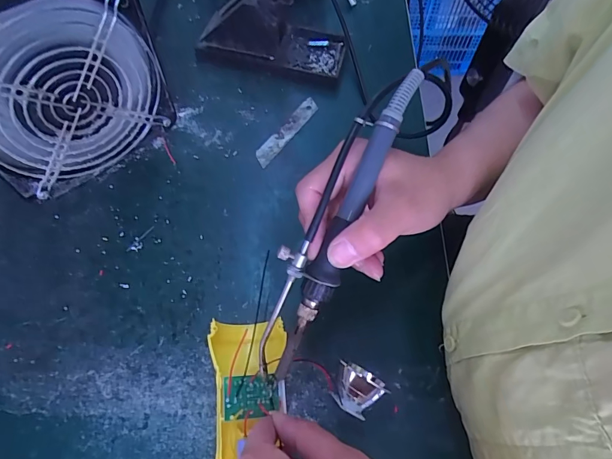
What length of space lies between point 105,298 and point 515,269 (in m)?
0.284

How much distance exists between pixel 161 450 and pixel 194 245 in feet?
0.487

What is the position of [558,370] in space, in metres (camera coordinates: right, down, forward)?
(0.117, 0.065, 0.180)

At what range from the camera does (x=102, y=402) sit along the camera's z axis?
0.263m

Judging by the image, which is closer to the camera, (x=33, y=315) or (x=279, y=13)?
(x=33, y=315)

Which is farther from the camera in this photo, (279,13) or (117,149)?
(279,13)

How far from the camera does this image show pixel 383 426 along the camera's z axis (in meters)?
0.265

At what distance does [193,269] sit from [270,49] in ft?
0.818

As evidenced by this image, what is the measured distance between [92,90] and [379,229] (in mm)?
242

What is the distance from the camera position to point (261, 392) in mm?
249

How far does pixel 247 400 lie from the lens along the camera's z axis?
9.63 inches

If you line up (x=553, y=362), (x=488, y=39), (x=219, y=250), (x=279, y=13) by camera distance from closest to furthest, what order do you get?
(x=553, y=362)
(x=219, y=250)
(x=279, y=13)
(x=488, y=39)

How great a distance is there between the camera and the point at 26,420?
255mm

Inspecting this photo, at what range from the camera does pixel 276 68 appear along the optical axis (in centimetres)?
42.0

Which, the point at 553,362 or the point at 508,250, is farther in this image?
the point at 508,250

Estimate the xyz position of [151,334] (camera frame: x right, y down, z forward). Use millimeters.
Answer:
(-114, 77, 287)

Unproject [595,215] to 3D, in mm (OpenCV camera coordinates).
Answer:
(134, -7, 181)

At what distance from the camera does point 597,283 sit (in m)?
0.178

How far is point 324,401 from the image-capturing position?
271 mm

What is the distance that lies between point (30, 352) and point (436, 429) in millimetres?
288

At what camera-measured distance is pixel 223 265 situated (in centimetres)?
31.6

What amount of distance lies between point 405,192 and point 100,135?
0.838ft

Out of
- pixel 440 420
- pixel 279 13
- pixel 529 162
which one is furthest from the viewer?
pixel 279 13
